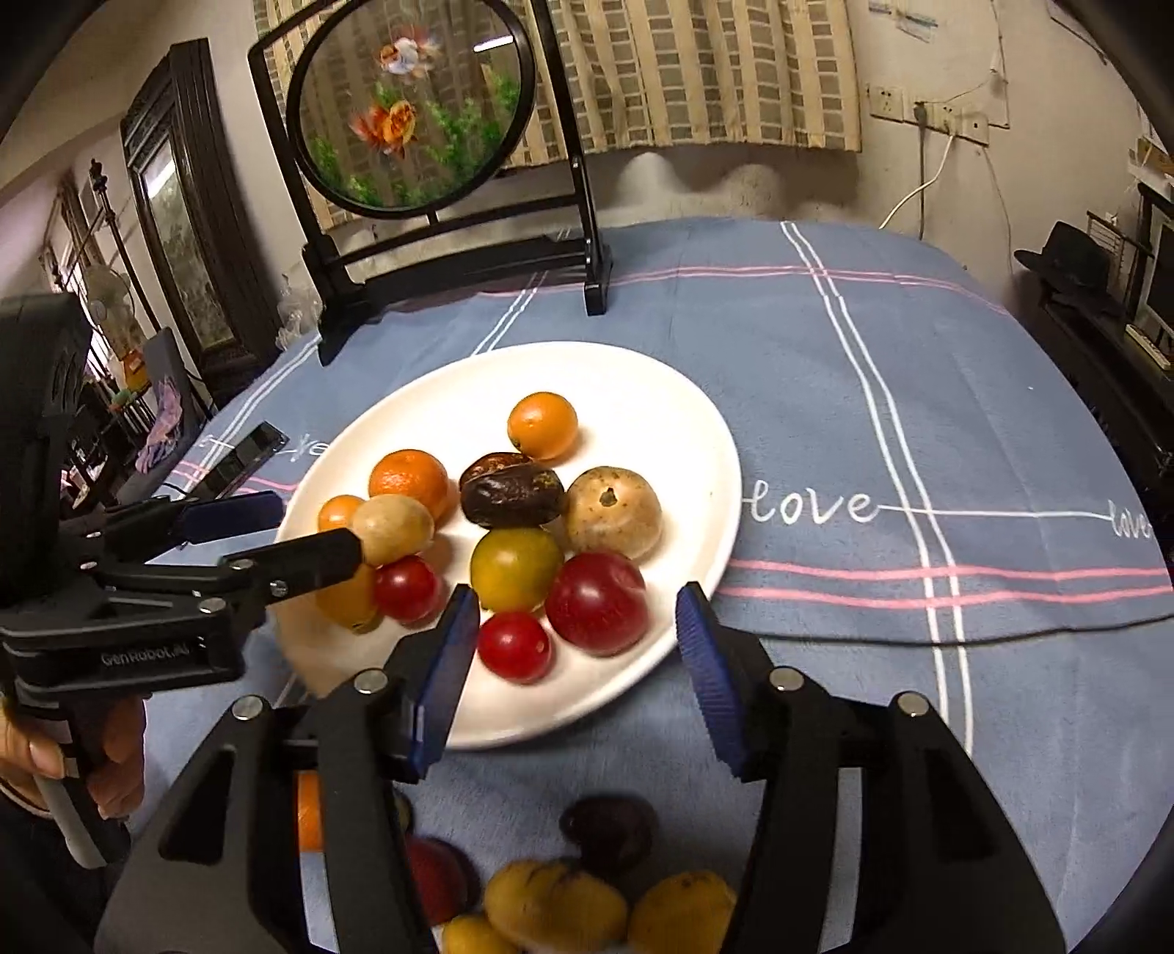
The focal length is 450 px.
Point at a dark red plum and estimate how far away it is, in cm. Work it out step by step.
Location: (596, 604)
Endpoints: (555, 578), (648, 629)
Size in the image = √((648 - 555)² + (629 - 578)²) = 106 px
Actual size ≈ 3.8 cm
Depth = focal length × actual size / size in the image = 450 × 3.8 / 106 = 16.1 cm
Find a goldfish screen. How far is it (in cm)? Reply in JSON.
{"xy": [412, 111], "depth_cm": 32.7}
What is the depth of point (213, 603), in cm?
7.5
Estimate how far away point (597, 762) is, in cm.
14.6
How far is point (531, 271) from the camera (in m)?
0.453
